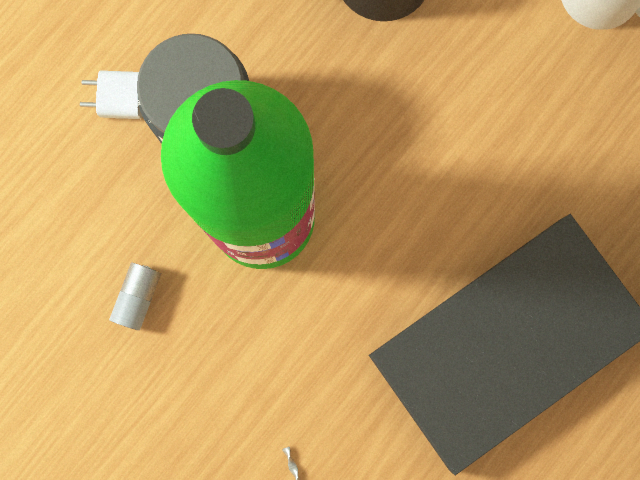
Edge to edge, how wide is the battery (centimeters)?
Roughly 2.5 cm

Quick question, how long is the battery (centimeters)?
Roughly 5.0 cm

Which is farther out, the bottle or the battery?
The battery

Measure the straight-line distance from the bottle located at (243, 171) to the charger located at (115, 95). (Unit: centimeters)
Roughly 30.7 cm

